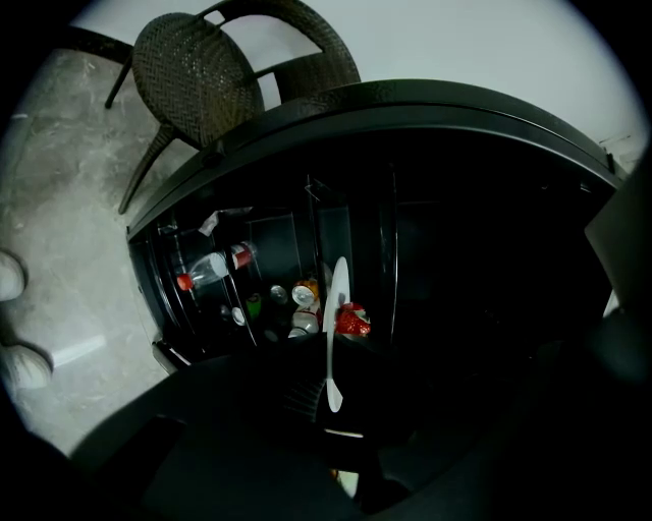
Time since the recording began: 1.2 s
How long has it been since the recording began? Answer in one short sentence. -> It has been 1.2 seconds since the recording began.
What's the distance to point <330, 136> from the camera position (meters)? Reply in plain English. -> Its depth is about 0.067 m.
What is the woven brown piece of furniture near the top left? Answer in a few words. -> A wicker chair
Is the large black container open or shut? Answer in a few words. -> It is open.
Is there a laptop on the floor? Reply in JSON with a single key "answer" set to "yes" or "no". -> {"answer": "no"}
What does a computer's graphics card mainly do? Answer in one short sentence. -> It produces the images that are shown on the screen.
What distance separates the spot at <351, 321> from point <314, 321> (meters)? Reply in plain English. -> Estimated: 0.224 m.
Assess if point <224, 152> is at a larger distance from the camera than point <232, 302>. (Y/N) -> N
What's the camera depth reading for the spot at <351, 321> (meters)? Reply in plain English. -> Maybe 0.122 m.
